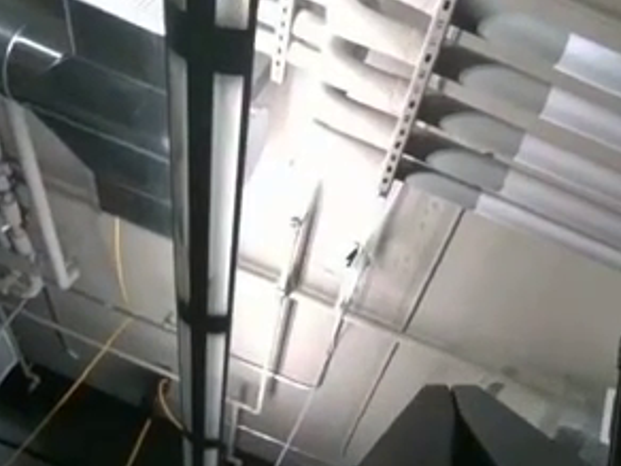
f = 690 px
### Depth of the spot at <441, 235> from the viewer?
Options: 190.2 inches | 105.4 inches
105.4 inches

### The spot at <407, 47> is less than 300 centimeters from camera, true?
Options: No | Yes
Yes

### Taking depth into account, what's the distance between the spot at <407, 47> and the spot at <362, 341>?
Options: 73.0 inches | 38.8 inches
73.0 inches

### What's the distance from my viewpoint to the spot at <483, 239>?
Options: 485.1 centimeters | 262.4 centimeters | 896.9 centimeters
262.4 centimeters

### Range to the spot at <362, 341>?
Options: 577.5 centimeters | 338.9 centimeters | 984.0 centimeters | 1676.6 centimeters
338.9 centimeters

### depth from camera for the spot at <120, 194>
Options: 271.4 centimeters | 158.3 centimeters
271.4 centimeters

